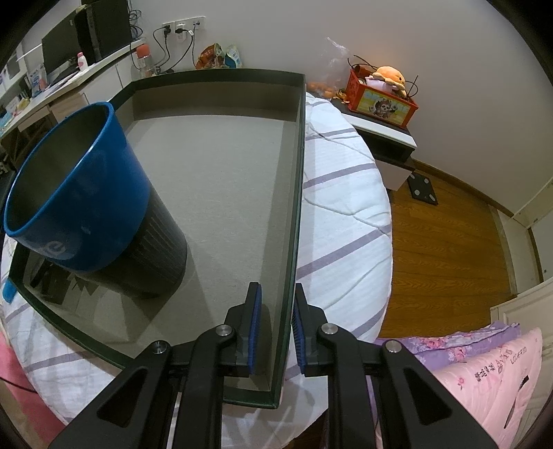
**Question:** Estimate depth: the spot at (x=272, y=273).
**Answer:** 14.8 cm

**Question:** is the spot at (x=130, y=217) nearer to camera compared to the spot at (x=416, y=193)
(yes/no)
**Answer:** Yes

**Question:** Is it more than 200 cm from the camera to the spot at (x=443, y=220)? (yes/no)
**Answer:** No

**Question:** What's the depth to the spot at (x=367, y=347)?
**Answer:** 7.0 cm

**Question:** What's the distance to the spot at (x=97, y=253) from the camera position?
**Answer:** 6.1 cm

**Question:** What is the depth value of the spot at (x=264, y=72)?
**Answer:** 19.1 cm

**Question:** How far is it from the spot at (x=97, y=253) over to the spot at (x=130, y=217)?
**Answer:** 2.0 cm

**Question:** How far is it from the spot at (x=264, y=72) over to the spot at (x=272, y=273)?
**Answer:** 21.8 cm

